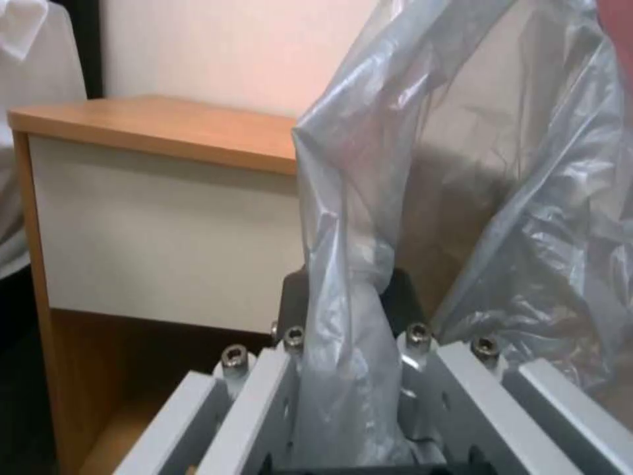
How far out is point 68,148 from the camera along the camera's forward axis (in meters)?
0.317

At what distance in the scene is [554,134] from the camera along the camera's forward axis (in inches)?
5.32

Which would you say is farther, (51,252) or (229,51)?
(229,51)

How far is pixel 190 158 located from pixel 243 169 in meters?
0.053

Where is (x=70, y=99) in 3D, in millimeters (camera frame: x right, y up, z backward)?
(-375, 161, -484)

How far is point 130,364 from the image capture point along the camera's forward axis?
56.5cm

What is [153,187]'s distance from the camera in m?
0.330

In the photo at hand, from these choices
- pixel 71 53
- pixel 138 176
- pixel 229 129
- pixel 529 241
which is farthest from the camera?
pixel 71 53

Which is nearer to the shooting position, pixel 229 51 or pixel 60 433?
pixel 60 433

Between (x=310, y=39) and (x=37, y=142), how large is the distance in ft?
1.446

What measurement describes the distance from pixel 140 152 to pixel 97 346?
0.272m

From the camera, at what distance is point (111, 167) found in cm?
32.3

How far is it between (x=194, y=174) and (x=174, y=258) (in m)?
0.076

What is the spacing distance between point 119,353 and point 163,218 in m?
0.293

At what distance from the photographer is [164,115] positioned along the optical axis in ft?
1.354

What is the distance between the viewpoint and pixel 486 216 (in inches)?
5.84

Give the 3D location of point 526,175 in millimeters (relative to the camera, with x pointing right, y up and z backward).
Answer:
(92, 21, -139)

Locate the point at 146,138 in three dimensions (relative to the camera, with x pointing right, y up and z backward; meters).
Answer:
(-0.160, 0.072, -0.300)

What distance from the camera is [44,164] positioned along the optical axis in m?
0.319

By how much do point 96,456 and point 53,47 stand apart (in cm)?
44.4

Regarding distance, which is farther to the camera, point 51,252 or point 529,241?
point 51,252

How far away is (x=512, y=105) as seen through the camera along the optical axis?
137 mm

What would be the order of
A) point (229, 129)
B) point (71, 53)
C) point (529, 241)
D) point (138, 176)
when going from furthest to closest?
point (71, 53) > point (229, 129) > point (138, 176) > point (529, 241)
